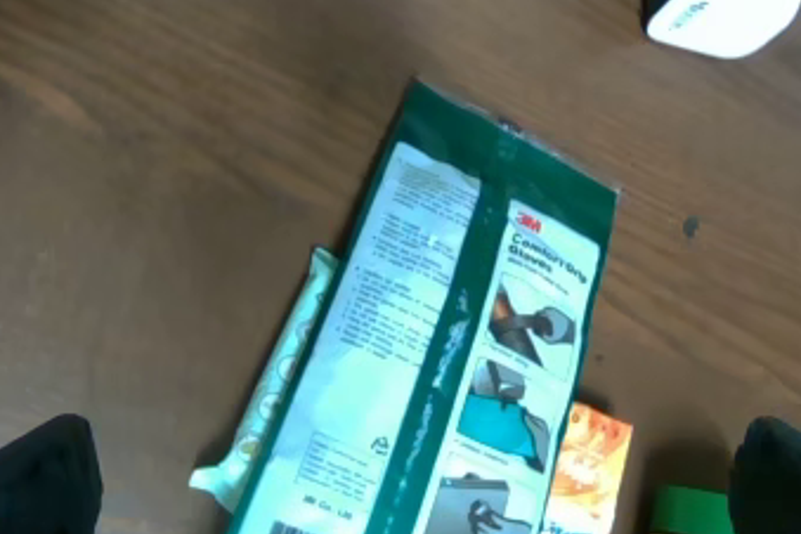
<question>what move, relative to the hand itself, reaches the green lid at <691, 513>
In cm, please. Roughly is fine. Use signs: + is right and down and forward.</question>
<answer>[14, 24, 20]</answer>
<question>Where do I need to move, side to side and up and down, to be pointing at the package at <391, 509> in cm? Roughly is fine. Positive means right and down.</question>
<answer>[-1, 20]</answer>
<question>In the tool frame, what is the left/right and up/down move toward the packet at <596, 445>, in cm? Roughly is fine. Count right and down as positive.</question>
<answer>[10, 22]</answer>
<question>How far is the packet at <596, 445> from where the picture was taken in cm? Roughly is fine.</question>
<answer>39</answer>
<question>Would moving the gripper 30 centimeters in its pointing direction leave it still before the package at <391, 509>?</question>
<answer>no</answer>
